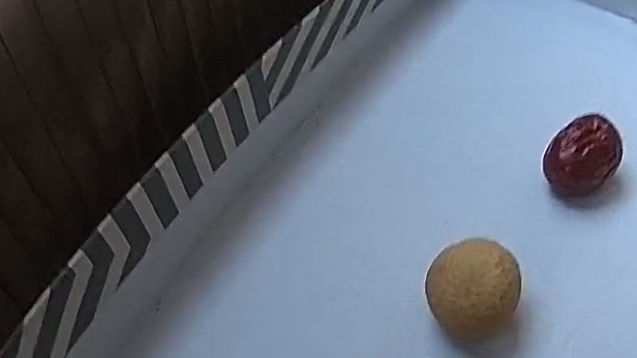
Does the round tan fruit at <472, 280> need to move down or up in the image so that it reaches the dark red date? up
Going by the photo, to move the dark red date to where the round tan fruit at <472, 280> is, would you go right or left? left
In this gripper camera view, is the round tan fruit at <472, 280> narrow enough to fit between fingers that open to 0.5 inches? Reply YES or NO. NO
